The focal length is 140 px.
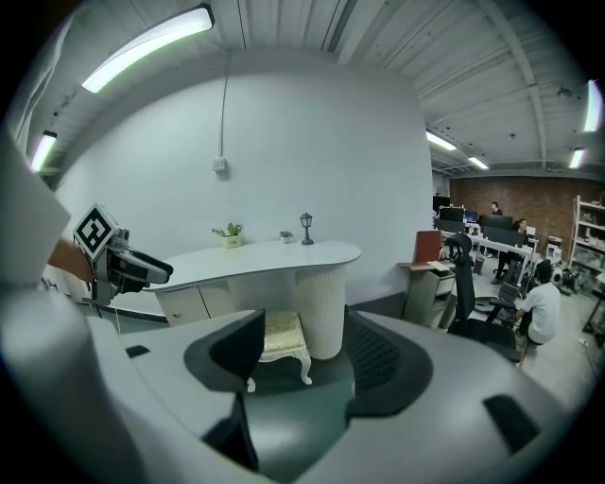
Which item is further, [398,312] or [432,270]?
[398,312]

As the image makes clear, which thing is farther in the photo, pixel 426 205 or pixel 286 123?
pixel 426 205

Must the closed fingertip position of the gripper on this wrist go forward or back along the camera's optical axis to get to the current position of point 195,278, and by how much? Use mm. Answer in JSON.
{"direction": "forward", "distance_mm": 366}

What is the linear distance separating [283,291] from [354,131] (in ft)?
4.79

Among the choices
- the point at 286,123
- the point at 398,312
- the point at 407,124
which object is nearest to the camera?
the point at 286,123

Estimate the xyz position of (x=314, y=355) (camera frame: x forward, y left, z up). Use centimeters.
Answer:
(81.3, -6.0, -76.9)

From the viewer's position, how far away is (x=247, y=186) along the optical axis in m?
0.95

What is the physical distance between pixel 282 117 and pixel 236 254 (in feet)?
3.40

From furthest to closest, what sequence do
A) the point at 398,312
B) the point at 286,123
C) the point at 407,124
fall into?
the point at 398,312 > the point at 407,124 > the point at 286,123

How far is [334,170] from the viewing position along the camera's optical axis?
102.4 cm

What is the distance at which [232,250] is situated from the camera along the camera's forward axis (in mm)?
867

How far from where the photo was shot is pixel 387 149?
41.58 inches

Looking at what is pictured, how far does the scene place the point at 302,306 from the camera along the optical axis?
2.461 feet

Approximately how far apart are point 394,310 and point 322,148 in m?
1.83

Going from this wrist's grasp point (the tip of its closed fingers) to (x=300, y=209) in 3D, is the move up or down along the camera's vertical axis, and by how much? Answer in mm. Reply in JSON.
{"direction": "up", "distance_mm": 292}

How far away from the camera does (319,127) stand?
934 mm

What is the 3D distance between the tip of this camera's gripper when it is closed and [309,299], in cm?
64.2

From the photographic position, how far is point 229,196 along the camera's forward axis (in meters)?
0.94

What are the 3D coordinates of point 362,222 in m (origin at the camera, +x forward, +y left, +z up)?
(1.148, -0.479, 0.160)

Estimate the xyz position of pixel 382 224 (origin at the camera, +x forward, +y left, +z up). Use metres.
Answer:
(1.186, -0.687, 0.153)

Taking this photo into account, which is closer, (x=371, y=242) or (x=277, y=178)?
(x=277, y=178)

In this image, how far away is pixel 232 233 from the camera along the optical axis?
929 millimetres

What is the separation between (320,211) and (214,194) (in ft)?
2.65

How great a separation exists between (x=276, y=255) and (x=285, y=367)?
0.79 m

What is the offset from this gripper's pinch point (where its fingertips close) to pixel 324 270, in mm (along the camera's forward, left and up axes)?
(544, -96, -82)

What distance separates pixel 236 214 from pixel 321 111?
1.05 meters

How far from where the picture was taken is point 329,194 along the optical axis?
1055 mm
